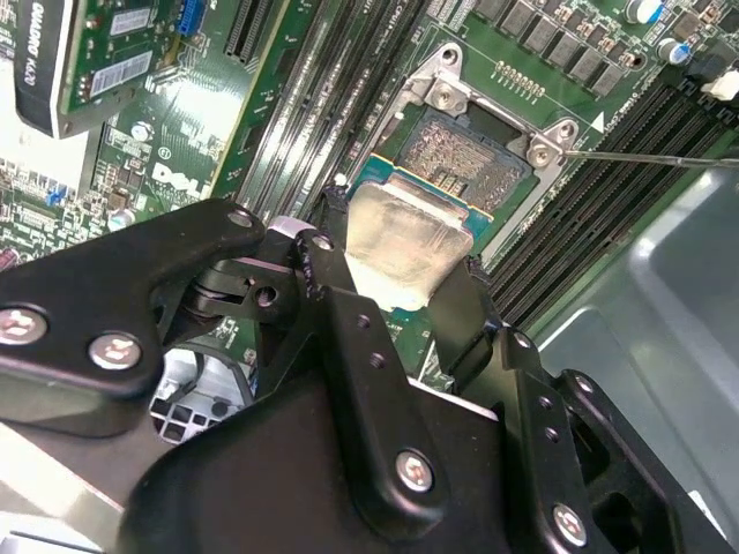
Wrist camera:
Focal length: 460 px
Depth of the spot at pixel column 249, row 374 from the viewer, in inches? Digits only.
9.9
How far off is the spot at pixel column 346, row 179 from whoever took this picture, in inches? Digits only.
7.6
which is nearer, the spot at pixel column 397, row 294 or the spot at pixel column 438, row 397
spot at pixel column 438, row 397
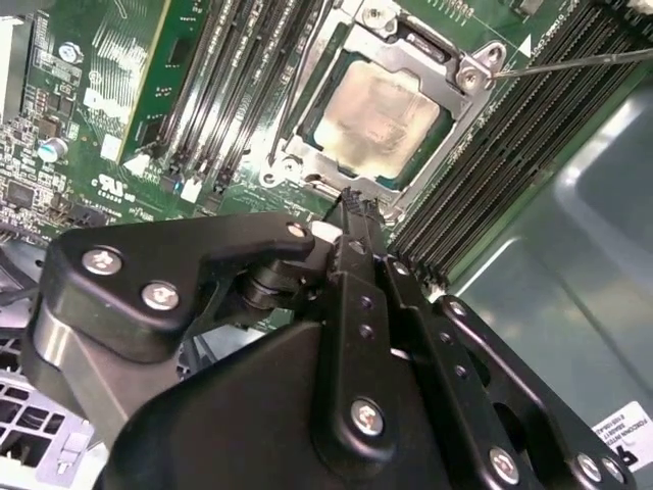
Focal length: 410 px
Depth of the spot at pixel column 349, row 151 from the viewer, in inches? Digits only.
7.0
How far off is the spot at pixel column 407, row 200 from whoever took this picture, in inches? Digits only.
7.7
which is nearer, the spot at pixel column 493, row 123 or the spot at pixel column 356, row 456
spot at pixel column 356, row 456
